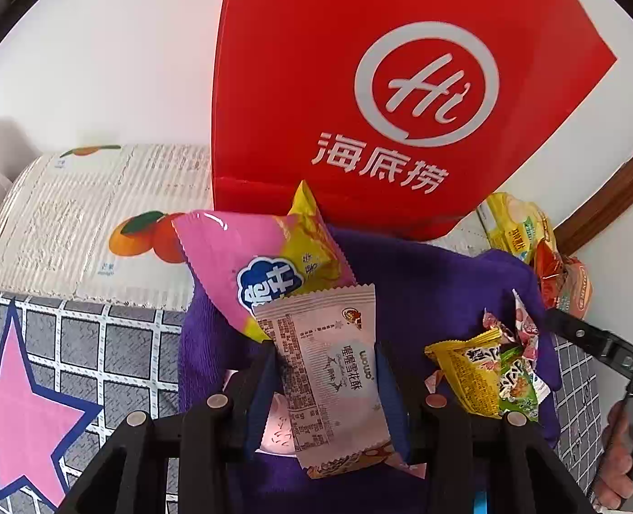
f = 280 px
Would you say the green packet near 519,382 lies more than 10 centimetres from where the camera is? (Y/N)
Y
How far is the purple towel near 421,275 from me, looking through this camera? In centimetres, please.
approximately 23.2 centimetres
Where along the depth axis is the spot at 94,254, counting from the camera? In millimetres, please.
approximately 176 millimetres
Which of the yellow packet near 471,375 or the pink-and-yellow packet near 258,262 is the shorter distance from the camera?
the pink-and-yellow packet
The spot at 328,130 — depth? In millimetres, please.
approximately 154 millimetres
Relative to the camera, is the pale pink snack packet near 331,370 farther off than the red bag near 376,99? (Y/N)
N
